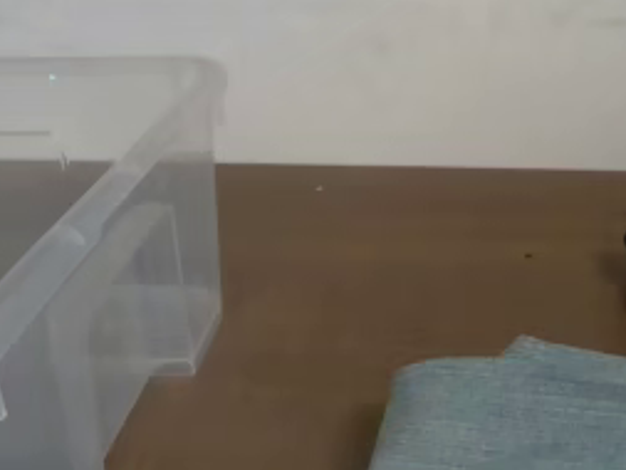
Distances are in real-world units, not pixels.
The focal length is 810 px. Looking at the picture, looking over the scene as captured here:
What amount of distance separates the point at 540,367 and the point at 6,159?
1.026ft

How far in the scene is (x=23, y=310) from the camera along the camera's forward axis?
241 mm

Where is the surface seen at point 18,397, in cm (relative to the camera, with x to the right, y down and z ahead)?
(-9.2, 5.2, 26.8)

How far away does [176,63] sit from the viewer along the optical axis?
415 mm

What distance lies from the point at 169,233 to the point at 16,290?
13.6 cm

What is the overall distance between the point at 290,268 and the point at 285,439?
155mm

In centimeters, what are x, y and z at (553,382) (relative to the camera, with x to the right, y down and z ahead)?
(8.8, 5.4, 28.3)

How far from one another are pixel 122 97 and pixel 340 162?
24.4 cm

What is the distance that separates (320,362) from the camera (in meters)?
0.414

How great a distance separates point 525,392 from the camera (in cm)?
28.2

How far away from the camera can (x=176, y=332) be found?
41.1cm

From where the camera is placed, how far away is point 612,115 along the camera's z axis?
0.576 m

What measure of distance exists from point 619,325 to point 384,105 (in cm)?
26.5

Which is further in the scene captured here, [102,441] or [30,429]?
[102,441]

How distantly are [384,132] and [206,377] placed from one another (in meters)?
0.277

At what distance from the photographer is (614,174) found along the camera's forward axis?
0.586 metres

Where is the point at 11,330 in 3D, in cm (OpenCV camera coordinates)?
(-8.2, 2.7, 23.4)

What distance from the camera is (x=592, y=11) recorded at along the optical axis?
54.5cm

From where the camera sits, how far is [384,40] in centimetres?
58.5

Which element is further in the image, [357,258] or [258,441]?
[357,258]

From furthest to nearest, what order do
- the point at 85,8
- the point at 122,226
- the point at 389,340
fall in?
the point at 85,8 > the point at 389,340 > the point at 122,226

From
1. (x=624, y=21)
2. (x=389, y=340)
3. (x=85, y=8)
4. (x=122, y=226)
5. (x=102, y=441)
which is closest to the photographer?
(x=122, y=226)

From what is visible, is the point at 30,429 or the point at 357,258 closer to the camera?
the point at 30,429
